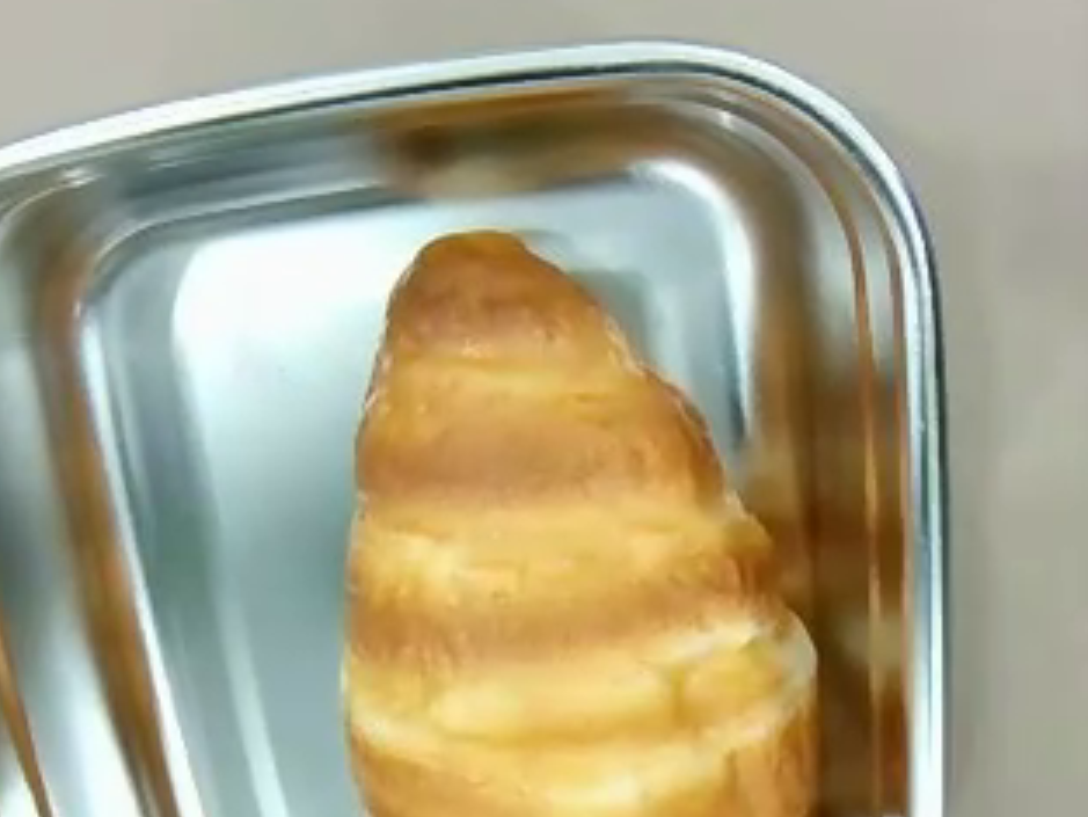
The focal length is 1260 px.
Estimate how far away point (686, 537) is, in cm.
15.8
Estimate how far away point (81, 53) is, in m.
0.174
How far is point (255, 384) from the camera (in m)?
0.189
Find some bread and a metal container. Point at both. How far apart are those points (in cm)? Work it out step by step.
Bread: at (578, 665), depth: about 15.6 cm
Metal container: at (116, 332), depth: about 18.3 cm
Gap in the image plane: about 8.6 cm
Depth gap = 18.3 - 15.6 = 2.7 cm
Total distance = sqrt(gap in the image plane^2 + depth gap^2) = sqrt(8.6^2 + 2.7^2) = 9.0 cm
